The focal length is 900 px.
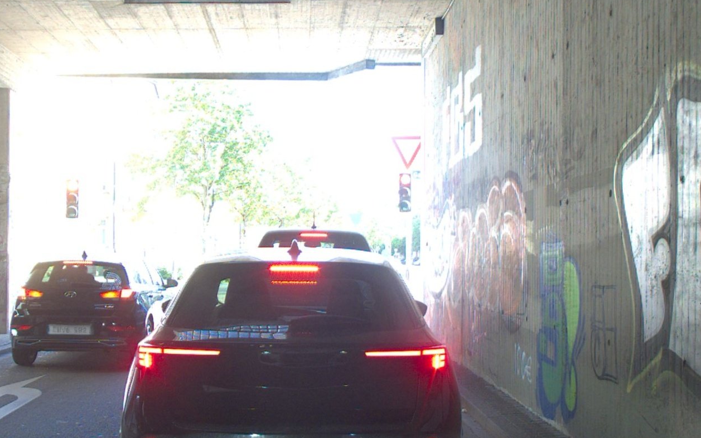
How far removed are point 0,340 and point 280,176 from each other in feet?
172

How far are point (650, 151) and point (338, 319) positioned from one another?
2568 millimetres

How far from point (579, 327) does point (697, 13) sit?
281 cm

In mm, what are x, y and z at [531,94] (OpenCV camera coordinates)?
(1715, -1127, 8639)

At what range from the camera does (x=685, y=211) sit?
5252mm

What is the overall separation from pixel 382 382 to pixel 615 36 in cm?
328

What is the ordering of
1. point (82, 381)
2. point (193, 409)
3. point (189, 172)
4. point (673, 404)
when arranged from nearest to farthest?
point (193, 409) < point (673, 404) < point (82, 381) < point (189, 172)

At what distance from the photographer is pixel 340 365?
426 cm

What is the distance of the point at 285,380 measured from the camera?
4.30m

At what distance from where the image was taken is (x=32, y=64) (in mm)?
16242

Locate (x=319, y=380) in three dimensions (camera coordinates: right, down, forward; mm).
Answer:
(-148, 734, 4247)

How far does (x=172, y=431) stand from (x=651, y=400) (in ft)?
10.1

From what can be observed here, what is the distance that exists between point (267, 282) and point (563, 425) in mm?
3859

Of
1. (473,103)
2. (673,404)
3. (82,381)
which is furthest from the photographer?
(473,103)

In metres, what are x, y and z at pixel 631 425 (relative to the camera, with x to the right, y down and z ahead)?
(1.88, 1.32, 6.02)

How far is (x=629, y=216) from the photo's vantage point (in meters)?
6.16

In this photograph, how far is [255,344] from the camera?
4204mm

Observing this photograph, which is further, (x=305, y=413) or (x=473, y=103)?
(x=473, y=103)

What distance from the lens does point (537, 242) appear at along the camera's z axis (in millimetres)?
8463

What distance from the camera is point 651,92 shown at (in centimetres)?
578

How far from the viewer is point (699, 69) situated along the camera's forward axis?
5.08 metres

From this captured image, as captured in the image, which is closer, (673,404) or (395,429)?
(395,429)

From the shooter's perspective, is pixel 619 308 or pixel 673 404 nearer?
pixel 673 404
